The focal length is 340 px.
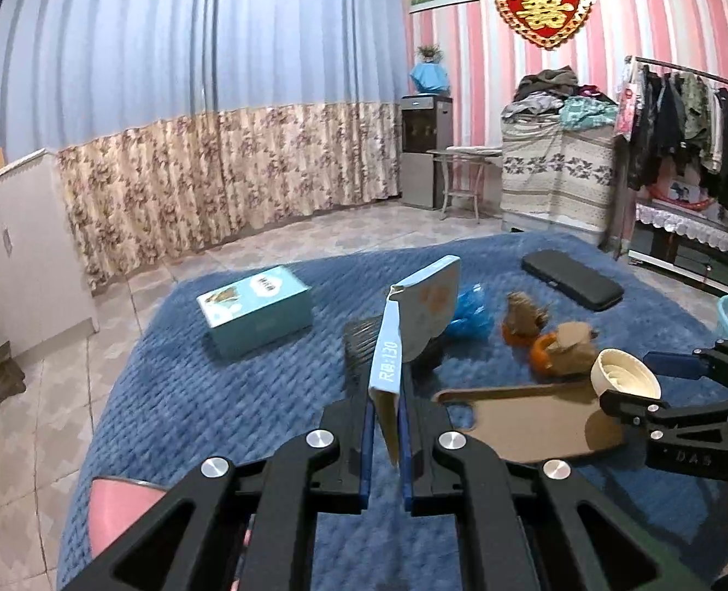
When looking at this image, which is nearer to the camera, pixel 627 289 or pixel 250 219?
pixel 627 289

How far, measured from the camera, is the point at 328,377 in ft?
0.958

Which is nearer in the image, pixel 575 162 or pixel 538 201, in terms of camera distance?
pixel 575 162

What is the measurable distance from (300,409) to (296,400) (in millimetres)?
11

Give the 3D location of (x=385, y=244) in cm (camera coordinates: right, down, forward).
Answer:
(13.0, -31.6, 209.3)

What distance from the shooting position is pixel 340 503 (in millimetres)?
62

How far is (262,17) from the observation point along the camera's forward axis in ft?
5.725

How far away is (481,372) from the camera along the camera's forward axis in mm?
281

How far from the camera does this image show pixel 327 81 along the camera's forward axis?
2.301 meters

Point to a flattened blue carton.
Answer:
[401, 343]

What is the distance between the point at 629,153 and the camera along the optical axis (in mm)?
1347

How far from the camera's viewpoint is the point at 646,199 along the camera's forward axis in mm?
1568

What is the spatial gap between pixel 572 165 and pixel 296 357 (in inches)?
82.82

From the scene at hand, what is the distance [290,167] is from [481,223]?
5.050ft

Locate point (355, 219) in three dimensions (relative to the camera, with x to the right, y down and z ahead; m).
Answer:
(-0.070, -0.600, 2.641)

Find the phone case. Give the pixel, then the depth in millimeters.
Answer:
[527,425], 219 millimeters

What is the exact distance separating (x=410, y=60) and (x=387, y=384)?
11.442 feet

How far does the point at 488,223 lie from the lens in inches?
95.57

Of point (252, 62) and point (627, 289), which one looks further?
point (252, 62)
